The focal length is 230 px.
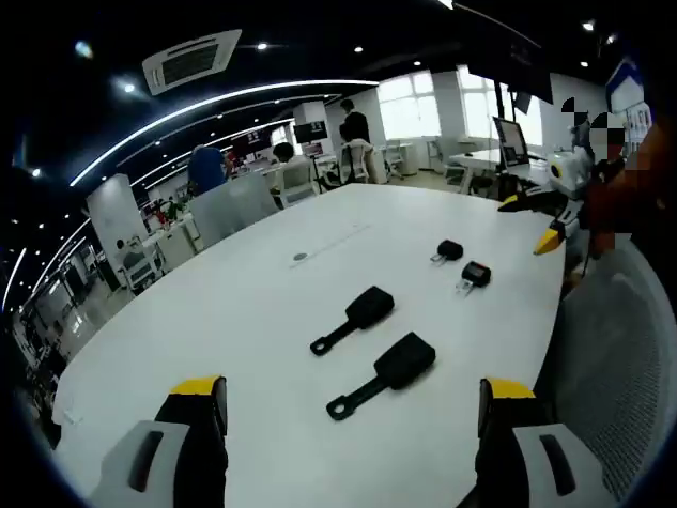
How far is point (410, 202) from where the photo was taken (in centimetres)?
91.6

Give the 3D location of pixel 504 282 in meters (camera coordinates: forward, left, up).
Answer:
(0.367, -0.335, -0.052)

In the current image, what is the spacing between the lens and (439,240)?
57.3 centimetres

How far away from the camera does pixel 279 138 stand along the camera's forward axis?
5813 millimetres

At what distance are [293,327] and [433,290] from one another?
0.889 ft

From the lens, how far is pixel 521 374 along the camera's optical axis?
19.7cm

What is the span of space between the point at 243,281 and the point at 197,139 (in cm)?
700.1

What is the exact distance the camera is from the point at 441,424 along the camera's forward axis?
184mm

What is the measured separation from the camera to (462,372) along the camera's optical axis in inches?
9.33

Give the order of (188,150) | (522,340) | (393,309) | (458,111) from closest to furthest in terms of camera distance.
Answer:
(522,340) → (393,309) → (458,111) → (188,150)

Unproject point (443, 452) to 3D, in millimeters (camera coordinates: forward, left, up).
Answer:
(151, -110, -211)

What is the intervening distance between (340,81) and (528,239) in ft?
17.233

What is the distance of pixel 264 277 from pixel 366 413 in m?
0.440

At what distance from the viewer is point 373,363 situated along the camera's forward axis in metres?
0.289

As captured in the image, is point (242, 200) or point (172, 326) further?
point (242, 200)

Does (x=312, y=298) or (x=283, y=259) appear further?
(x=283, y=259)

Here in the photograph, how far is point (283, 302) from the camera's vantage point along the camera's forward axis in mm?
463

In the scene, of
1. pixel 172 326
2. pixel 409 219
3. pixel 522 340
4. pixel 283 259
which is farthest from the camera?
pixel 409 219

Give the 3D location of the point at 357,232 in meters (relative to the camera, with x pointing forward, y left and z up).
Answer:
(0.715, -0.061, 0.068)

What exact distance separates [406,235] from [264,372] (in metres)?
0.513

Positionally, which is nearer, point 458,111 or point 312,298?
point 312,298

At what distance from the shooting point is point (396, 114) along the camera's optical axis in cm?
469.4

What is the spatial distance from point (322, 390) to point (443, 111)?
5.095 meters
